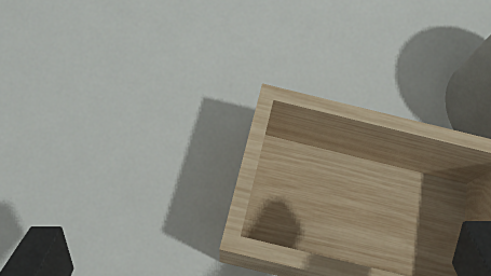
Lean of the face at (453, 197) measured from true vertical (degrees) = 90 degrees
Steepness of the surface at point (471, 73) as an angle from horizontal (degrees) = 90 degrees
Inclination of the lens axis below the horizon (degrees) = 70 degrees
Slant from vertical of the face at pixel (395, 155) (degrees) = 0 degrees
